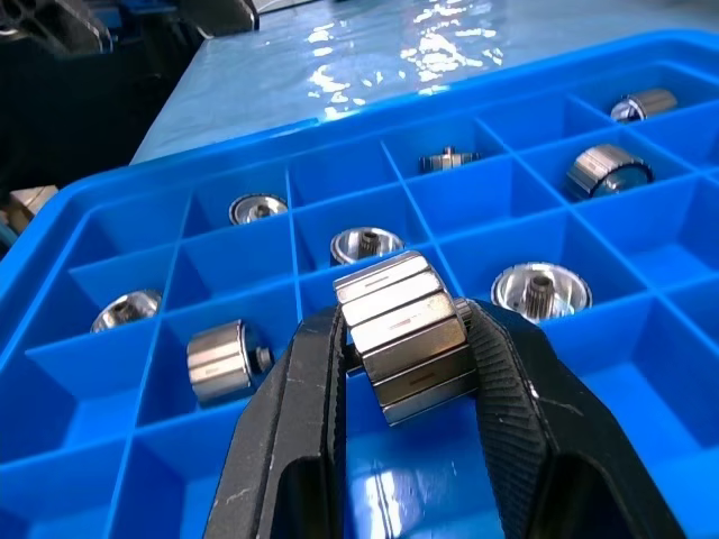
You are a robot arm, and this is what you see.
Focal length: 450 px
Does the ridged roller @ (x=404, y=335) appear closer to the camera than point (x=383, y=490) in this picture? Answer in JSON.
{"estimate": true}
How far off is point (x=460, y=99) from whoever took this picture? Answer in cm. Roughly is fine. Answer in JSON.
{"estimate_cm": 22}
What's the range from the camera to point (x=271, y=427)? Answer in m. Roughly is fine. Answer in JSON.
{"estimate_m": 0.07}
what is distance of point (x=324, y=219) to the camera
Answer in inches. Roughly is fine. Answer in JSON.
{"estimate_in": 8}
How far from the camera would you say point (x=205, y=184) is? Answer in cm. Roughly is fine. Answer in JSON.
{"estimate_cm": 23}
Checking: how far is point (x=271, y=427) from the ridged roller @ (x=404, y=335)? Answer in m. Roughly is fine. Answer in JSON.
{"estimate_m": 0.03}
